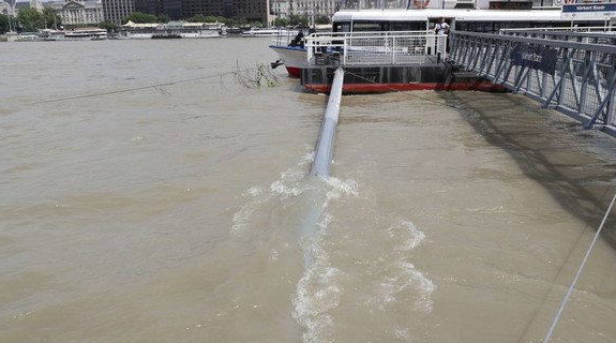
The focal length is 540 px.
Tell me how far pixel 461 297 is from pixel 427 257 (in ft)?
2.68

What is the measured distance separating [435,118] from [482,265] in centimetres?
886

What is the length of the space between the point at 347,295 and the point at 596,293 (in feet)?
7.18

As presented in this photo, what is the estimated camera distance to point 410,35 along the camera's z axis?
18208mm

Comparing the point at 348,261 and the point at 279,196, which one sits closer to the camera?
the point at 348,261

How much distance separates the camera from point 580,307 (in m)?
4.56

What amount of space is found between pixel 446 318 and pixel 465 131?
8.38 m

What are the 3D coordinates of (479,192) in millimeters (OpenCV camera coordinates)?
(2421, 295, 7695)

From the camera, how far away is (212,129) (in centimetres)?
1335

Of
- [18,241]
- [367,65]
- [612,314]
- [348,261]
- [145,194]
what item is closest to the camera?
[612,314]

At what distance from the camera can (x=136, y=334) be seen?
434cm

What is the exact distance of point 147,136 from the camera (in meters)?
12.6

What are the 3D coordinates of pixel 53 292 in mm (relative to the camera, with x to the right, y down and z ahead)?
(-2396, 1132, 5138)

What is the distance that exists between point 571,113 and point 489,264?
425 centimetres

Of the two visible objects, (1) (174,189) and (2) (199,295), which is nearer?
(2) (199,295)

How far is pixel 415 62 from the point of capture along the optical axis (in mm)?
18222

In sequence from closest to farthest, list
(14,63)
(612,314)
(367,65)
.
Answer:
(612,314) < (367,65) < (14,63)

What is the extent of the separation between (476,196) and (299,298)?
3.71 metres

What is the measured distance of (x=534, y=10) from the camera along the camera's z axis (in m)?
20.1

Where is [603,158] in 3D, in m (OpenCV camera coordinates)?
(5.19, -0.24, 9.55)

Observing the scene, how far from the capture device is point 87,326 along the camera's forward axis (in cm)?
451

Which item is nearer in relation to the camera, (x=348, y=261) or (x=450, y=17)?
(x=348, y=261)

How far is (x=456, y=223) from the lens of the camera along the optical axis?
21.2 ft
